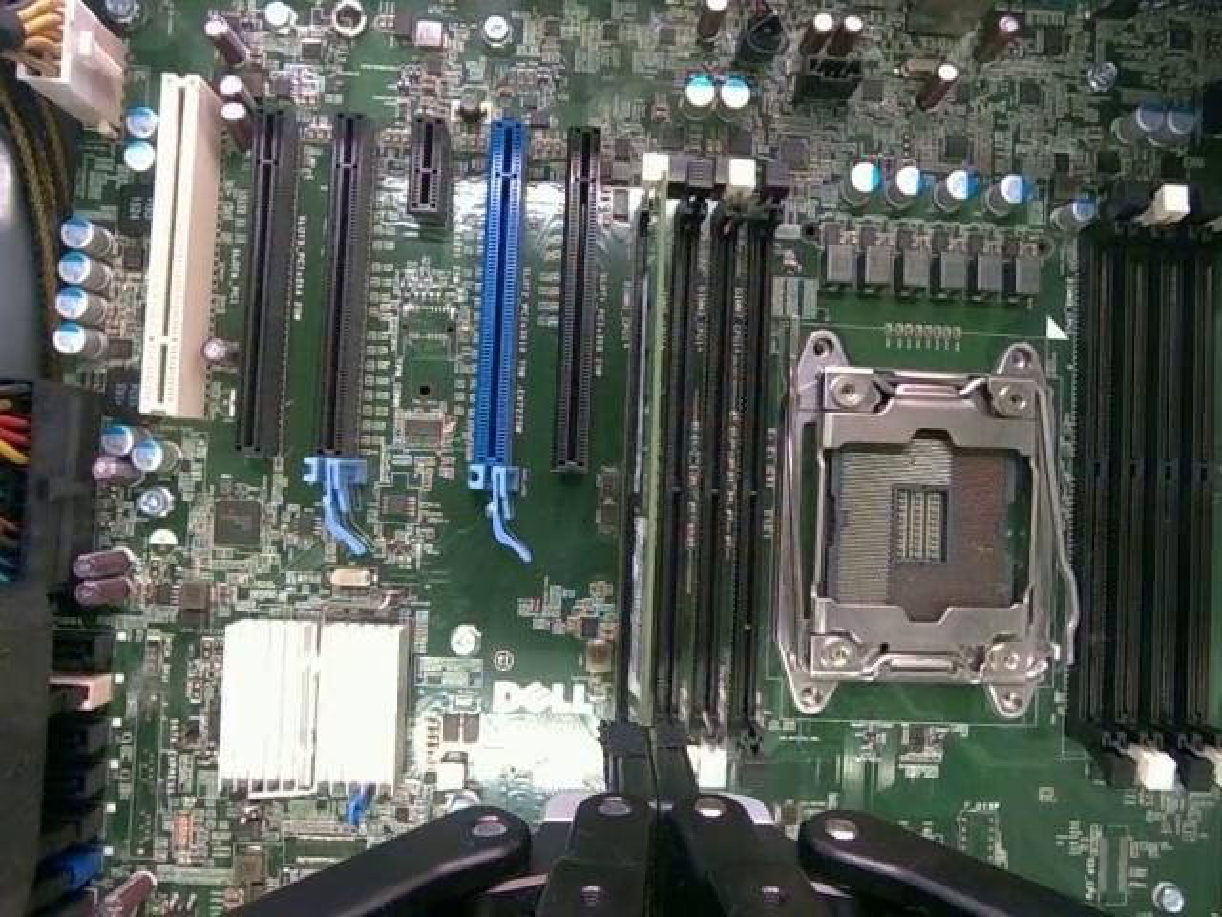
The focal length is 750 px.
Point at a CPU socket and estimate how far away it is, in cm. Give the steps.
Position in the image: (923, 568)
Edges: (923, 680), (932, 373)
Size in the image = √((932 − 923)² + (680 − 373)²) = 307 px
Actual size ≈ 8.3 cm
Distance from the camera = focal length × actual size / size in the image = 750 × 8.3 / 307 = 20.3 cm
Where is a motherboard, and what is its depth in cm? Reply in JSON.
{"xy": [715, 367], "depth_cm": 20.4}
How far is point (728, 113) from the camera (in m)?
0.204
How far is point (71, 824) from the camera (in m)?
0.185
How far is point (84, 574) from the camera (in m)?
0.185
